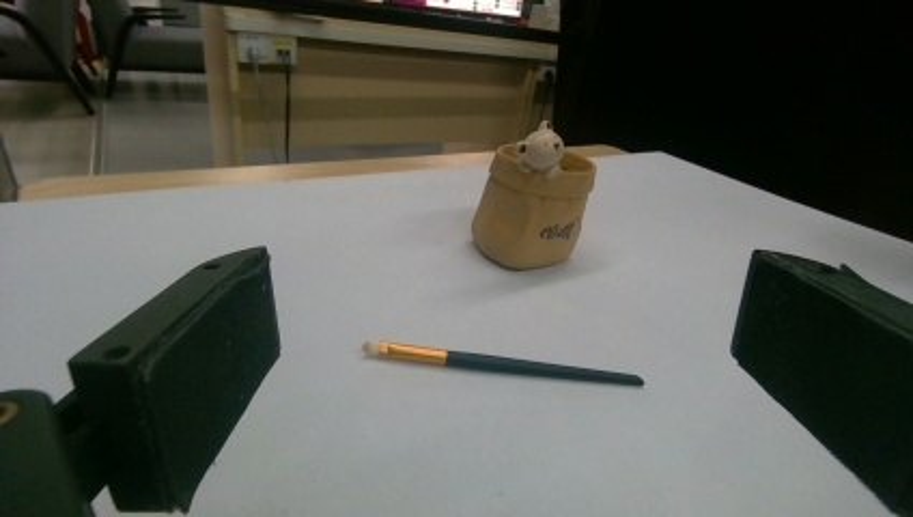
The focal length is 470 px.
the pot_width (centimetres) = 7.2
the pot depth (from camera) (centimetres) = 32.2
